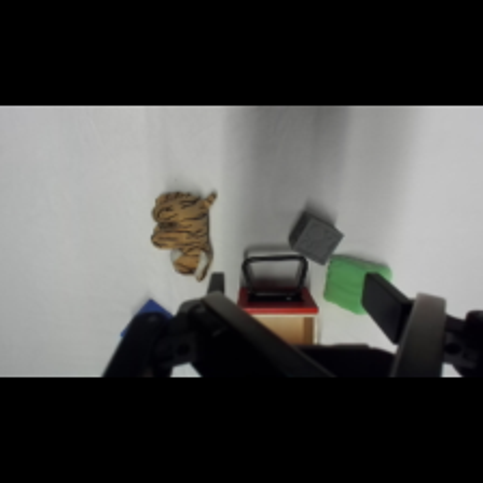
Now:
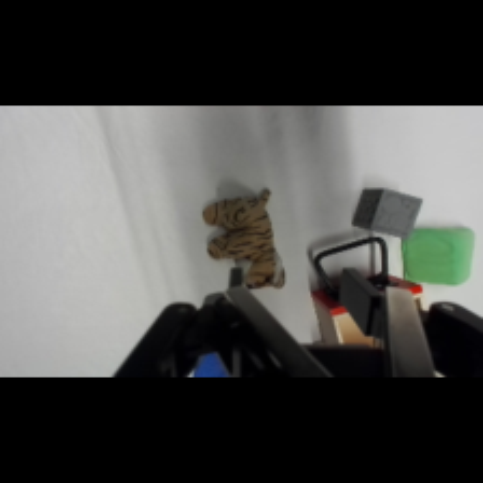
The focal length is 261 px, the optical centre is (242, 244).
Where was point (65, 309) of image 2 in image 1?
[27, 253]
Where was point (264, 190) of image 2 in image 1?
[211, 192]
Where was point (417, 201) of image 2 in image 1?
[338, 235]
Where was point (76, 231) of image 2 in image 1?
[44, 190]
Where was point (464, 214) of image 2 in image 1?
[390, 254]
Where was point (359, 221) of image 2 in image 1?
[291, 238]
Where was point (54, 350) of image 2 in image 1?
[14, 284]
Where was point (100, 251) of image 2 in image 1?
[62, 211]
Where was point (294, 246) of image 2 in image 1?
[232, 247]
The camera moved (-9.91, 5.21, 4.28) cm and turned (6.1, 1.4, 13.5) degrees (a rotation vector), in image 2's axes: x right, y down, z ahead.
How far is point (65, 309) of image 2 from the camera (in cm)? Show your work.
Same point in image 1: (27, 253)
Lens distortion: small
With the camera's turn undone = (27, 253) rotated by (-6.1, -1.4, -13.5) degrees = (23, 334)
Shift in x = 23 - 65 = -42 px
Pixels from centre = 23 - 242 = -219 px
Depth = (focal length * move right - pixels from centre * move ahead) / shift = (261 * (-9.91) - (-219) * 4.28) / (-42) = (-2586.51 - (-937.32)) / (-42) = -1649.19 / (-42) = 39.3 cm
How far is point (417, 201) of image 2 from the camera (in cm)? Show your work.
Same point in image 1: (338, 235)
Lens distortion: small
With the camera's turn undone = (338, 235) rotated by (-6.1, -1.4, -13.5) degrees = (329, 241)
Shift in x = 329 - 417 = -88 px
Pixels from centre = 329 - 242 = 87 px
Depth = (focal length * move right - pixels from centre * move ahead) / shift = (261 * (-9.91) - 87 * 4.28) / (-88) = (-2586.51 - 372.36) / (-88) = -2958.87 / (-88) = 33.6 cm
